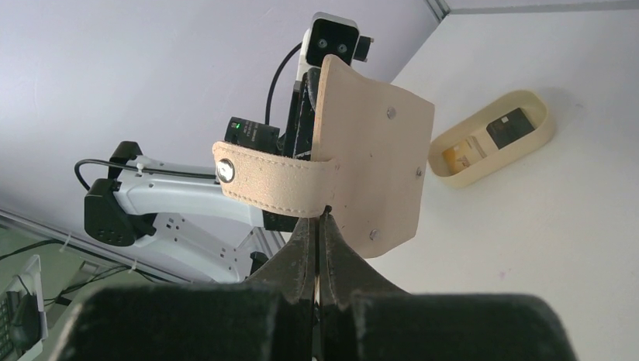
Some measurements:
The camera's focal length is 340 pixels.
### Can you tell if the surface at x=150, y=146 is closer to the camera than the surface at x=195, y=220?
yes

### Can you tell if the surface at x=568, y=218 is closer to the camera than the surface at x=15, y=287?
yes

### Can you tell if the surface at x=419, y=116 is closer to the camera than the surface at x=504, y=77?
yes

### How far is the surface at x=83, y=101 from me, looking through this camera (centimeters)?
68.9 centimetres

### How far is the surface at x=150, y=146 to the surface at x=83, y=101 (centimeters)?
15.5 centimetres

